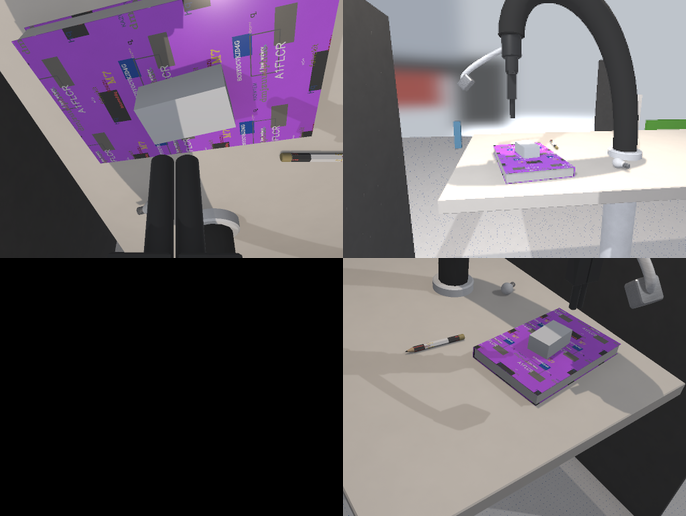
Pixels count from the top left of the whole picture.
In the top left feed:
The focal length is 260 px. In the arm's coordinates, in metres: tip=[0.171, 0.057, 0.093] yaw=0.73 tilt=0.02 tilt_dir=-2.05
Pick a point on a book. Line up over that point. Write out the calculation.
Book: at (178, 42)
Spot straight below the gripper: (177, 56)
Gap right in the image ≈ 0.000 m
Gap up in the image ≈ 0.012 m
Image right, in the arm's axes = (cos(yaw), sin(yaw)) = (cos(0.73), sin(0.73)) = (0.745, 0.667)
Image up, in the arm's axes = (-sin(yaw), cos(yaw)) = (-0.667, 0.745)
Move = gap right * image right + gap up * image up = 0.000 * (0.745, 0.667) + 0.012 * (-0.667, 0.745) = (-0.008, 0.009) m
Goal = tip + move = (0.171, 0.057) + (-0.008, 0.009) = (0.163, 0.066) m
Length of the move = sqrt((-0.008)^2 + 0.009^2) = 0.012 m
Already lined up (within 0.02 m)? 0.012 < 0.02, so yes
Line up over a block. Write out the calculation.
Block: at (185, 105)
Spot straight below the gripper: (177, 56)
Gap right in the image ≈ 0.006 m
Gap up in the image ≈ -0.024 m
Image right, in the arm's axes = (cos(yaw), sin(yaw)) = (cos(0.73), sin(0.73)) = (0.745, 0.667)
Image up, in the arm's axes = (-sin(yaw), cos(yaw)) = (-0.667, 0.745)
Move = gap right * image right + gap up * image up = 0.006 * (0.745, 0.667) + (-0.024) * (-0.667, 0.745) = (0.020, -0.014) m
Goal = tip + move = (0.171, 0.057) + (0.020, -0.014) = (0.191, 0.043) m
Length of the move = sqrt(0.020^2 + (-0.014)^2) = 0.024 m
Already lined up (within 0.02 m)? 0.024 >= 0.02, so no
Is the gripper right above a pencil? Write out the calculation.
Pencil: at (311, 157)
Spot straight below the gripper: (177, 56)
Gap right in the image ≈ 0.159 m
Gap up in the image ≈ -0.139 m
Image right, in the arm's axes = (cos(yaw), sin(yaw)) = (cos(0.73), sin(0.73)) = (0.745, 0.667)
Image up, in the arm's axes = (-sin(yaw), cos(yaw)) = (-0.667, 0.745)
Move = gap right * image right + gap up * image up = 0.159 * (0.745, 0.667) + (-0.139) * (-0.667, 0.745) = (0.211, 0.002) m
Goal = tip + move = (0.171, 0.057) + (0.211, 0.002) = (0.382, 0.059) m
Length of the move = sqrt(0.211^2 + 0.002^2) = 0.211 m
Lined up (within 0.02 m)? 0.211 >= 0.02, so no
